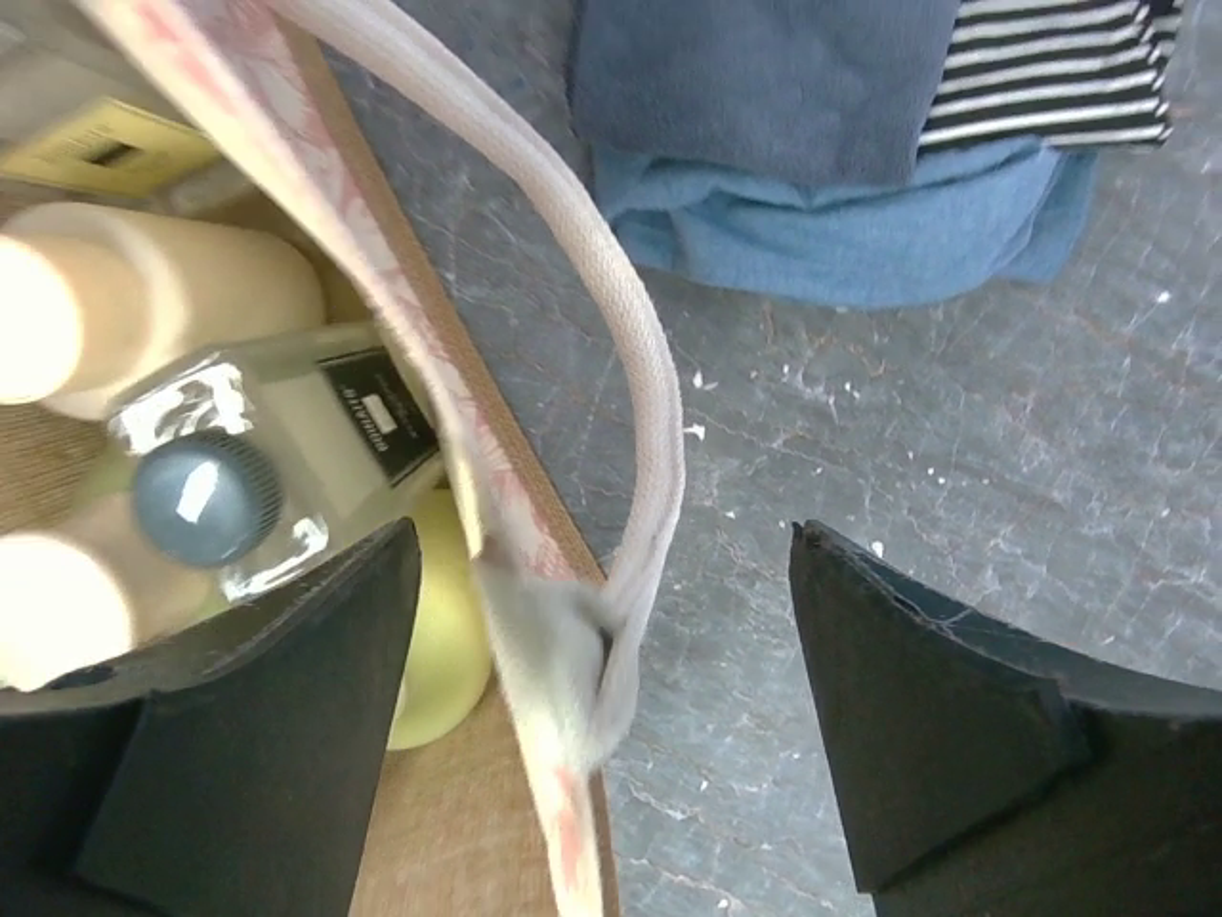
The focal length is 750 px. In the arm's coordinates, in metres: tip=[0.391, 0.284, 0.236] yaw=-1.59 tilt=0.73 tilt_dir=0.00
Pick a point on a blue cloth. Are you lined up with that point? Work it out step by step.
Blue cloth: pixel (986, 211)
Going straight down, the gripper lands at: (611, 423)
Error right in the image ~ 0.150 m
Error up in the image ~ 0.093 m
Image right, in the arm's axes = (cos(yaw), sin(yaw)) = (cos(-1.59), sin(-1.59)) = (-0.019, -1.000)
Image up, in the arm's axes = (-sin(yaw), cos(yaw)) = (1.000, -0.019)
Move = error right * image right + error up * image up = 0.150 * (-0.019, -1.000) + 0.093 * (1.000, -0.019) = (0.090, -0.152) m
Target = tip + move = (0.391, 0.284) + (0.090, -0.152) = (0.481, 0.132) m
Distance to move = sqrt(0.090**2 + (-0.152)**2) = 0.177 m
Lined up (within 0.02 m)? 0.177 >= 0.02, so no
